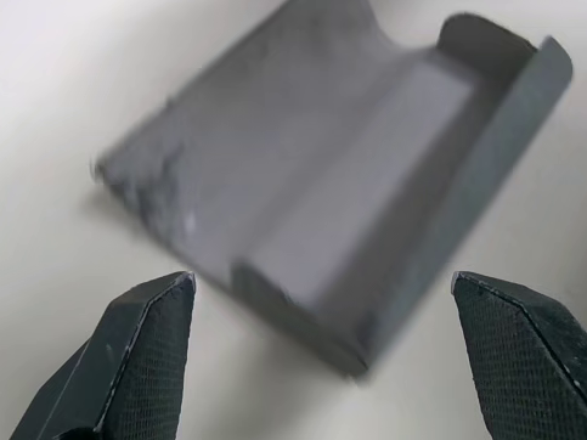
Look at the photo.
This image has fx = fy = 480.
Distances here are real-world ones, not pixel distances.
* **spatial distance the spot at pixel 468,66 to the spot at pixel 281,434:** 18.3 centimetres
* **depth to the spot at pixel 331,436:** 13.9 centimetres
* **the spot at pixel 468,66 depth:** 22.8 centimetres
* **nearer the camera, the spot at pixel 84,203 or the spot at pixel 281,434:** the spot at pixel 281,434
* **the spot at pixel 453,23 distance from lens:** 22.0 centimetres
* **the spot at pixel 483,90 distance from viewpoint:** 22.2 centimetres
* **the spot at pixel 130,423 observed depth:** 6.2 centimetres
